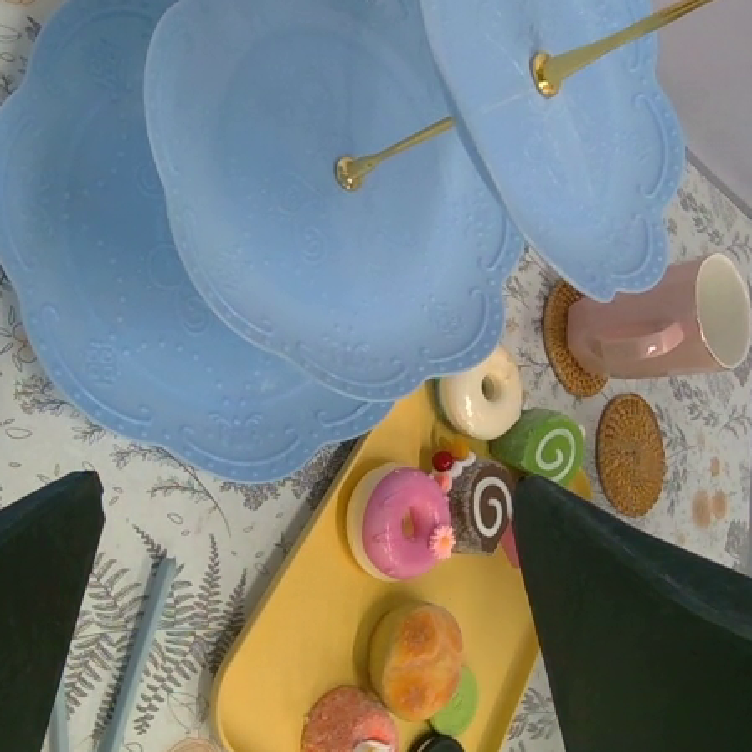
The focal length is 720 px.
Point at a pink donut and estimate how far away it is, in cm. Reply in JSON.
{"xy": [396, 515], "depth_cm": 41.0}
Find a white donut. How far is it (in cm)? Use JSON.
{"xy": [479, 394], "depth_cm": 46.6}
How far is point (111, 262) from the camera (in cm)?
34.7
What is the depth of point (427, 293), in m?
0.334
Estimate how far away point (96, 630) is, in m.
0.334
